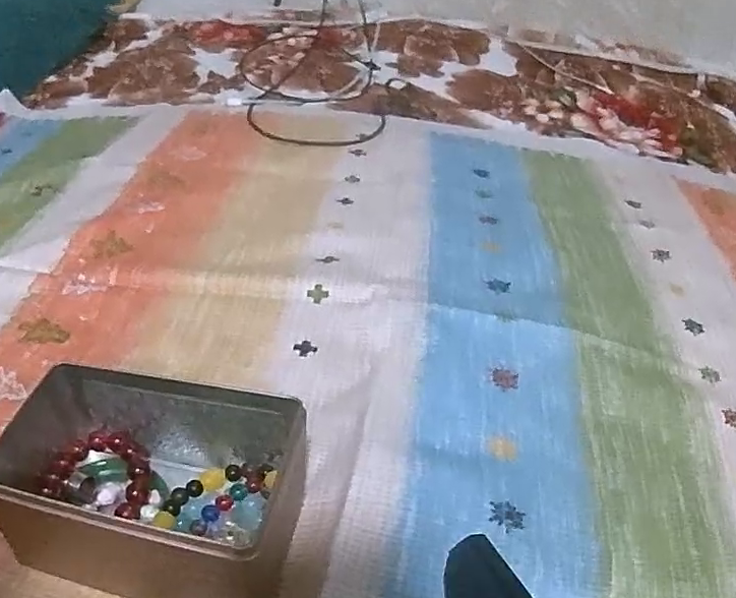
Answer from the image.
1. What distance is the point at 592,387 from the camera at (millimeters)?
It's 420 millimeters away.
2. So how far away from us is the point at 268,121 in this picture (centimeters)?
Maybe 77.2 centimeters.
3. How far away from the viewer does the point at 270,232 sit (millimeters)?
It's about 552 millimeters away.
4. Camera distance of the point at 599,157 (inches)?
The camera is 31.0 inches from the point at 599,157.
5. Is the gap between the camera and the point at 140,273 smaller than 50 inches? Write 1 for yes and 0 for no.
1
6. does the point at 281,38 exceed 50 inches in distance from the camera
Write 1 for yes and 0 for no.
0
